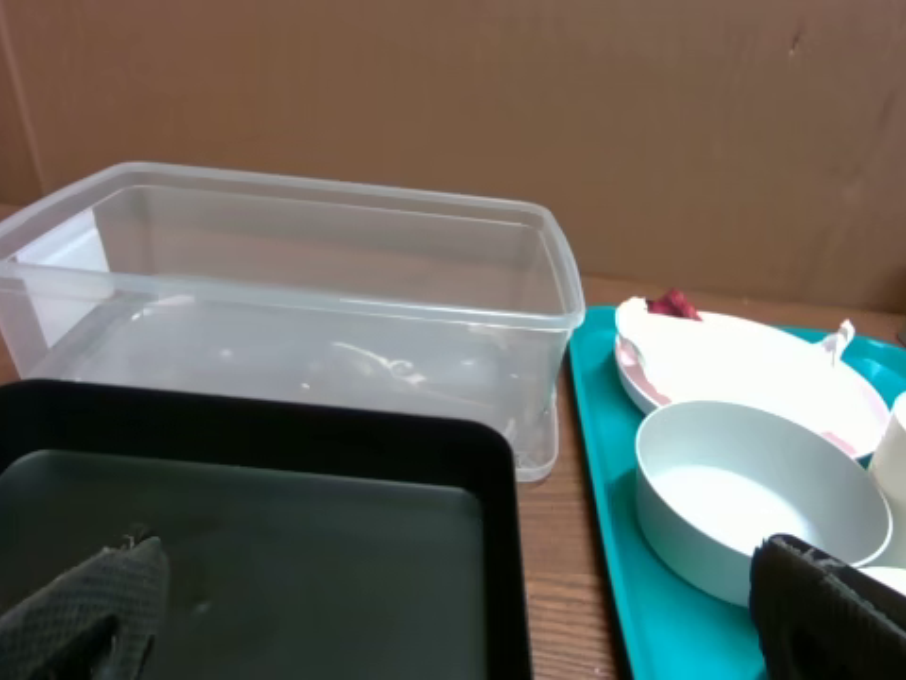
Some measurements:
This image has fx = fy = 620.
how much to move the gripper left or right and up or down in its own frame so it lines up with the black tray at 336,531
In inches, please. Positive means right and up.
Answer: [-2.5, -5.8]
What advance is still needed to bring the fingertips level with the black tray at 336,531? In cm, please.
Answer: 16.1
